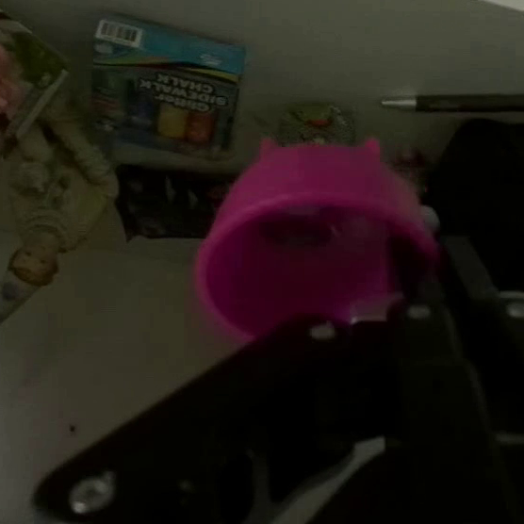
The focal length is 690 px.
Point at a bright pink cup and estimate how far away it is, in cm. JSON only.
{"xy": [281, 247], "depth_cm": 19.5}
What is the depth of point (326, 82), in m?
0.460
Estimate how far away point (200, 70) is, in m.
0.416
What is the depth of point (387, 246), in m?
0.169
